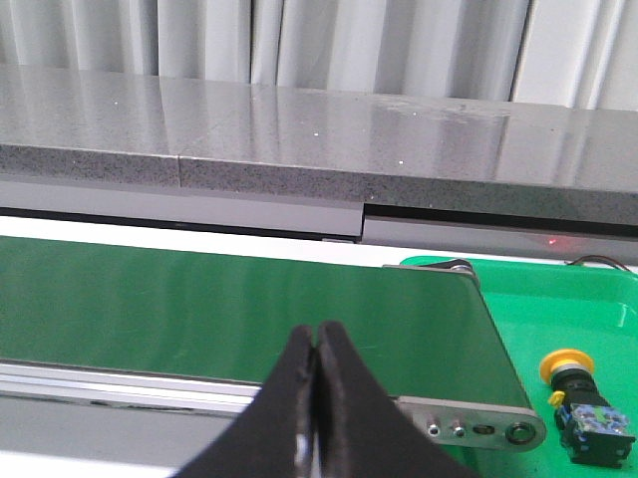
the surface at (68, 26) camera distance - 110.7 cm
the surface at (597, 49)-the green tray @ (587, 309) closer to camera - the green tray @ (587, 309)
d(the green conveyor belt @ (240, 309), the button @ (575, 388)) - 24.2 cm
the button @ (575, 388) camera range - 34.8 cm
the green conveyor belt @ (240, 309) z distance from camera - 34.3 cm
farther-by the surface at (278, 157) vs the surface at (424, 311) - 24.4 cm
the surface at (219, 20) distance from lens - 105.4 cm
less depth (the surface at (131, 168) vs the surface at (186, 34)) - the surface at (131, 168)
